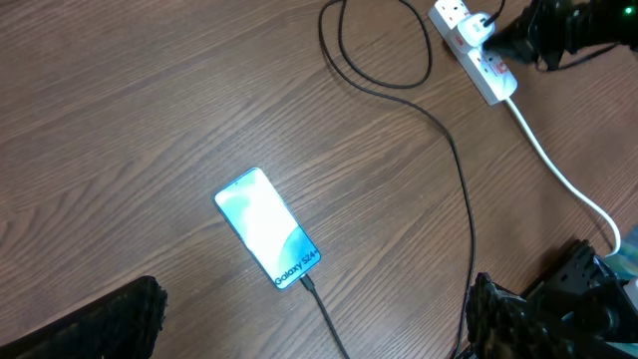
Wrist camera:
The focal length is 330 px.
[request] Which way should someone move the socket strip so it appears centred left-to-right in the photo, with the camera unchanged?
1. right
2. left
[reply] 2.
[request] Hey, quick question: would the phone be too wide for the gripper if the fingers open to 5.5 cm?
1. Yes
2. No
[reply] 1.
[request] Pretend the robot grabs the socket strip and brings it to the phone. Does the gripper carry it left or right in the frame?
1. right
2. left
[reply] 2.
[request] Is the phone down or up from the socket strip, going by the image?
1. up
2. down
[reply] 2.
